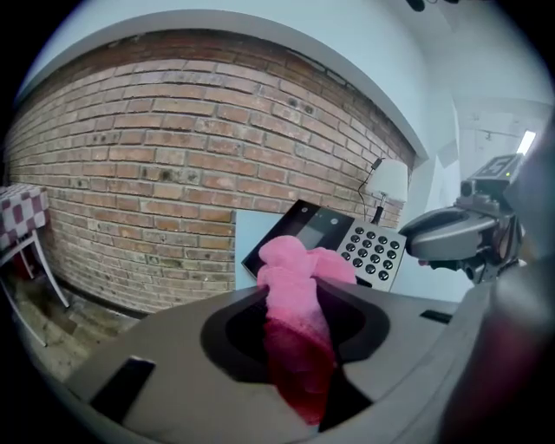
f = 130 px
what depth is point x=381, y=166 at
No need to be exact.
50 cm

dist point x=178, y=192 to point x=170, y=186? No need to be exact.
3 cm

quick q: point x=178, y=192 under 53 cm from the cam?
Yes

